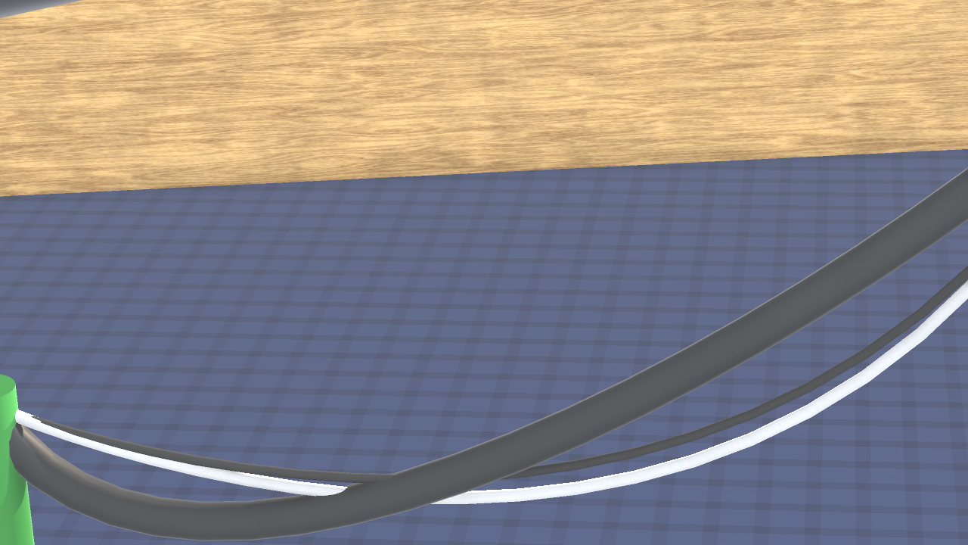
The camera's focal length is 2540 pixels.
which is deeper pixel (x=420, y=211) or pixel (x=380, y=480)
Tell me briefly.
Probably pixel (x=420, y=211).
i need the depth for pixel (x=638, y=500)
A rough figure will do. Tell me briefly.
The depth is 2.9 m.
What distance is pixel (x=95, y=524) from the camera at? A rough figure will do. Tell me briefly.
The camera is 2.9 m from pixel (x=95, y=524).
